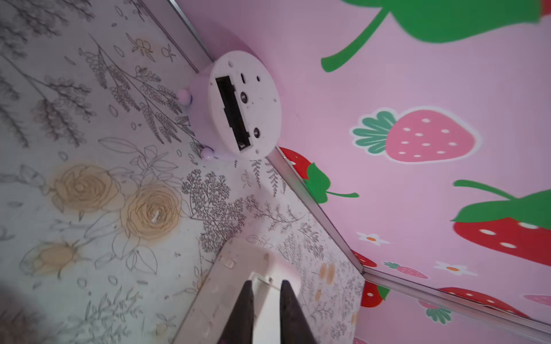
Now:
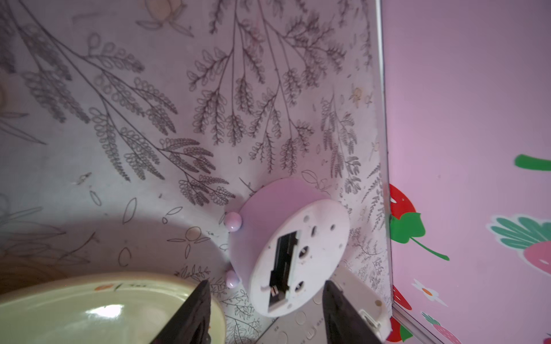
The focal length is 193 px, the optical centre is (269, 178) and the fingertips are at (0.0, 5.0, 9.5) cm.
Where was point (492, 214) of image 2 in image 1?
[348, 129]
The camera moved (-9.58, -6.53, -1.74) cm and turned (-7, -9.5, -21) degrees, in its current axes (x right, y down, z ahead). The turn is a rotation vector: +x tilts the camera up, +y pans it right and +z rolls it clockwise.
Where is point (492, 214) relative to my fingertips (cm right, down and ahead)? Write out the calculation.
Same point in image 1: (348, 129)
Lens distortion: small
With the camera's turn undone = (348, 129) rotated by (7, 9.5, 21) degrees = (410, 140)
Disparity in x = 410 - 492 = -82 px
Pixels from centre = 410 - 269 = 141 px
Depth = (focal length · move right - pixels from centre · move ahead) / disparity = (193 · (-9.58) - 141 · (-1.74)) / (-82) = (-1848.94 - (-245.34)) / (-82) = -1603.6 / (-82) = 19.6 cm
Right of the camera ≈ 22.8 cm
Down from the camera ≈ 3.4 cm
From the fingertips = (right, down, depth) - fingertips = (22.8, 3.4, 19.6) - (0.0, 5.0, 9.5) = (22.8, -1.6, 10.1) cm
Between the fingers? no
